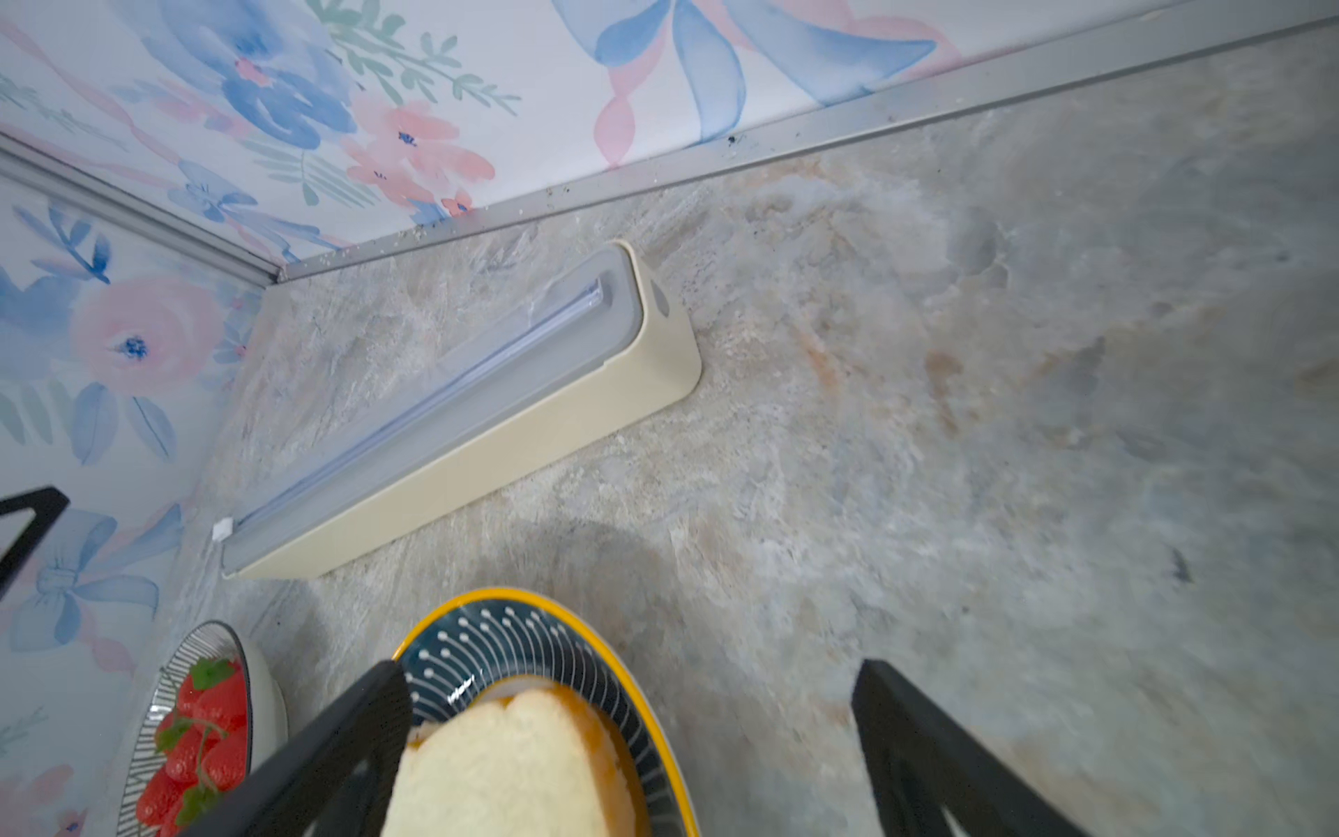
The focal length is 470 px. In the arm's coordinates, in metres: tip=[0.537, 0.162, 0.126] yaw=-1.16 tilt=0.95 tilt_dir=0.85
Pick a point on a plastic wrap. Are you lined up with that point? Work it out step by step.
Plastic wrap: pixel (420, 405)
Where the gripper would land if it went straight down: (783, 650)
Offset right in the image ≈ -0.156 m
Offset up in the image ≈ 0.104 m
Image right, in the arm's axes = (cos(yaw), sin(yaw)) = (cos(-1.16), sin(-1.16)) = (0.399, -0.917)
Image up, in the arm's axes = (-sin(yaw), cos(yaw)) = (0.917, 0.399)
Move = offset right × image right + offset up × image up = -0.156 × (0.399, -0.917) + 0.104 × (0.917, 0.399) = (0.033, 0.185) m
New position = tip + move = (0.537, 0.162) + (0.033, 0.185) = (0.570, 0.347) m
Distance to move = √(0.033² + 0.185²) = 0.188 m
Lined up (within 0.02 m)? 0.188 ≥ 0.02, so no
